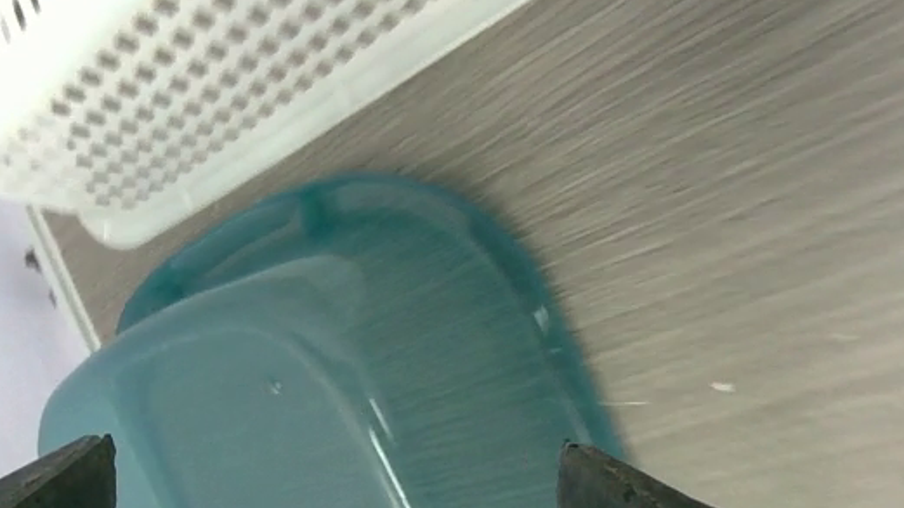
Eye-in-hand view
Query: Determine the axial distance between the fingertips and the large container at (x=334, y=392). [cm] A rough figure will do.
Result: 6 cm.
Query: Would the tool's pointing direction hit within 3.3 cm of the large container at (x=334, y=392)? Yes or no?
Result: No.
